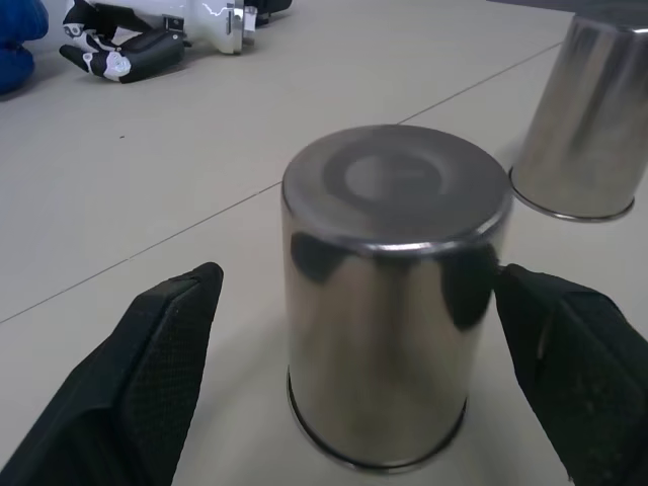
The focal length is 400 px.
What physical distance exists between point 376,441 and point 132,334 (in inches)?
2.88

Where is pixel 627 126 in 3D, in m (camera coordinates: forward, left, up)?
(0.169, -0.130, 0.051)

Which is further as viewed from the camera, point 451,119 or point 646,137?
point 451,119

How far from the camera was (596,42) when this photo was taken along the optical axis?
0.519 feet

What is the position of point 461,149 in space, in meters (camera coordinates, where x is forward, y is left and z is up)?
(0.099, -0.034, 0.024)

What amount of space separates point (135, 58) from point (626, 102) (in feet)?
1.17

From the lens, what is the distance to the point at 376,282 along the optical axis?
78 millimetres

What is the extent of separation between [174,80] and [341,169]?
328 millimetres

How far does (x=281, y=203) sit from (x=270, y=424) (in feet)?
0.23

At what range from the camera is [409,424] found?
0.10 meters

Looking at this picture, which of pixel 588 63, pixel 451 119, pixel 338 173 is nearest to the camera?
pixel 338 173

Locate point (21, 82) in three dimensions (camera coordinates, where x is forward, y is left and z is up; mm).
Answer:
(365, 280, 151)

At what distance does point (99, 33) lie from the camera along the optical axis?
353 millimetres

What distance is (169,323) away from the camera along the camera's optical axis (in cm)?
6.9

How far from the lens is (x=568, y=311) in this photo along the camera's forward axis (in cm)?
6.9

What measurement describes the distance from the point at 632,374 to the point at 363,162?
0.07 metres

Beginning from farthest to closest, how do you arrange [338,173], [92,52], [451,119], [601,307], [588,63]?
[92,52] > [451,119] > [588,63] > [338,173] > [601,307]

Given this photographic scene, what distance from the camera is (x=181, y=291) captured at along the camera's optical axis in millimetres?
79

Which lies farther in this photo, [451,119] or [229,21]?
[229,21]

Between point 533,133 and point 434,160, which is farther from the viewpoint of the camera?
point 533,133

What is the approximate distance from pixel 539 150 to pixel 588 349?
0.513ft

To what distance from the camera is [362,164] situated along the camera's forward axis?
9.5 cm

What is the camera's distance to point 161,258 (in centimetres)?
18.6
